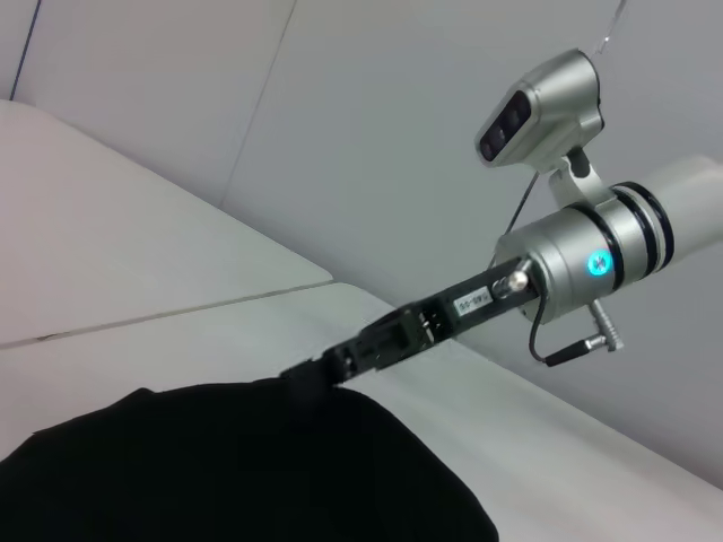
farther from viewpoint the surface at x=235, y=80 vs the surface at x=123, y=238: surface at x=235, y=80
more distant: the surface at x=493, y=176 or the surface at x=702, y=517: surface at x=493, y=176
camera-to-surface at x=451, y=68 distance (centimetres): 83.0
